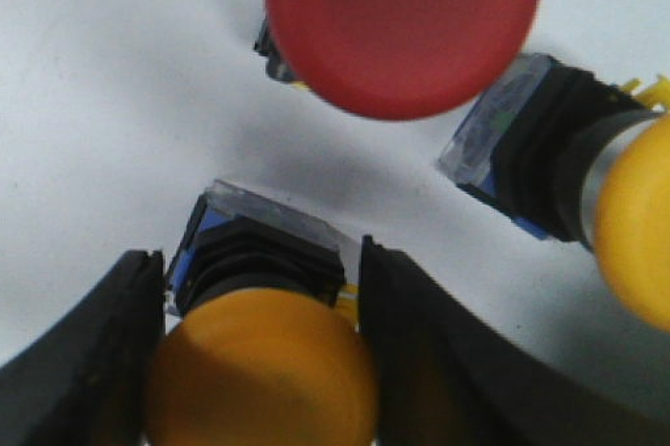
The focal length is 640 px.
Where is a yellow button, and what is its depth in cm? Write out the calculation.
Location: (260, 392)
Endpoints: (146, 389), (376, 389)
Span in the image = 376 − 146 = 230 px
True span ≈ 3.6 cm
Distance from the camera = focal length × true span / span in the image = 640 × 3.6 / 230 = 10.0 cm
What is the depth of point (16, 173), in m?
0.169
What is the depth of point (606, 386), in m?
0.186
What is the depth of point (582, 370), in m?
0.185
